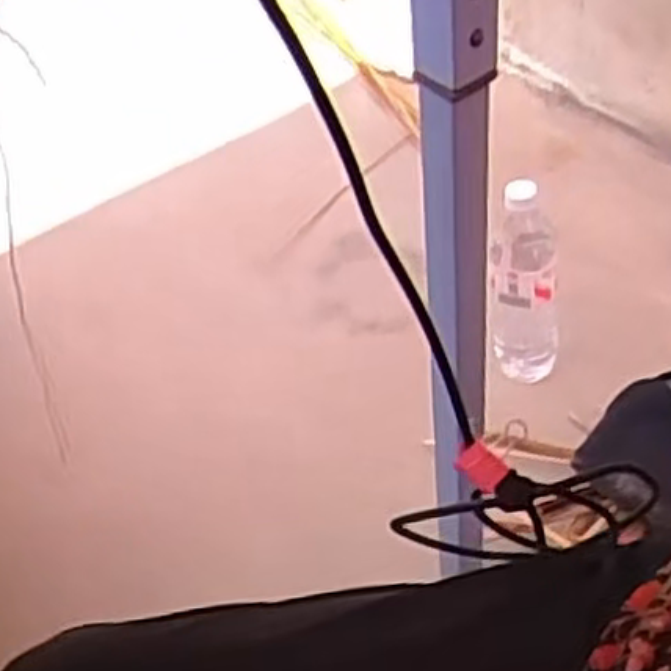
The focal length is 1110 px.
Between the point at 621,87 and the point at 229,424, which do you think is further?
the point at 621,87

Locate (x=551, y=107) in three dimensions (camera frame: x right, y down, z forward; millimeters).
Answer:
(316, -330, 1651)

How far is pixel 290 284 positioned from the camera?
4.456 feet

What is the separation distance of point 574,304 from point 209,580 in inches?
21.39

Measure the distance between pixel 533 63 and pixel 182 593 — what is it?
96.0 cm

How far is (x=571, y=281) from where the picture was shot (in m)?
1.374

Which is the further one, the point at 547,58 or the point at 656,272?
the point at 547,58

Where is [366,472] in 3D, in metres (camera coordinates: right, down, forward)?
(0.032, 0.144, 1.154)

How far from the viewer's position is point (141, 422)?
3.980 feet

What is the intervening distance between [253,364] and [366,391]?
0.444ft

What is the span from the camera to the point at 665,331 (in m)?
1.248

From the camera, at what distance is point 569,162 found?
1.579 m

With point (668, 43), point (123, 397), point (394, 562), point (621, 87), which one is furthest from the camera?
point (621, 87)

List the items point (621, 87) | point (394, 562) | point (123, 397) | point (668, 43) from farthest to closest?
point (621, 87)
point (668, 43)
point (123, 397)
point (394, 562)

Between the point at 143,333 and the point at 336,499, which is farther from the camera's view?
the point at 143,333

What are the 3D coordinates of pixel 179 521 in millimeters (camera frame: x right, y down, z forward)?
(-162, 194, 1146)

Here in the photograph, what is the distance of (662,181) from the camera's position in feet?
4.906

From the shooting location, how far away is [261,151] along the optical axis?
1.618m

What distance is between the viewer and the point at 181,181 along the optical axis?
62.55 inches

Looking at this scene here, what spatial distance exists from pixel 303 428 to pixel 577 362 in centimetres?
31.5

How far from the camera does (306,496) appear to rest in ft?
3.784

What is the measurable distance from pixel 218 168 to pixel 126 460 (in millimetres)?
552

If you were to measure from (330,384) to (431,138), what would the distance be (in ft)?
2.273
